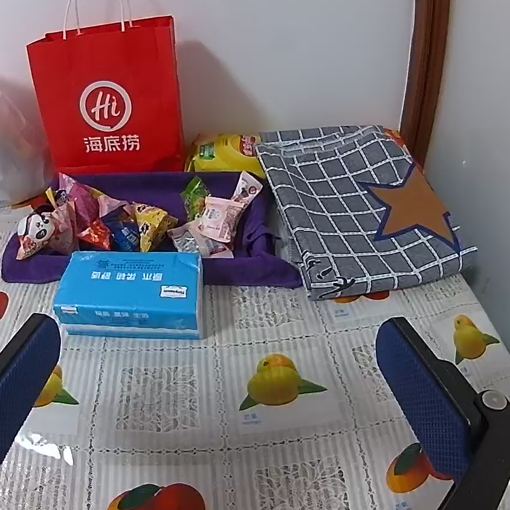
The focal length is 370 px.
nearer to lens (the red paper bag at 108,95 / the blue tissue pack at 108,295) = blue tissue pack
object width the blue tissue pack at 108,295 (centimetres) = 9.2
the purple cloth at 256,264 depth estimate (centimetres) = 43.7
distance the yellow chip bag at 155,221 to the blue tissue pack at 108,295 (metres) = 0.141
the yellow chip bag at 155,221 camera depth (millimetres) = 481
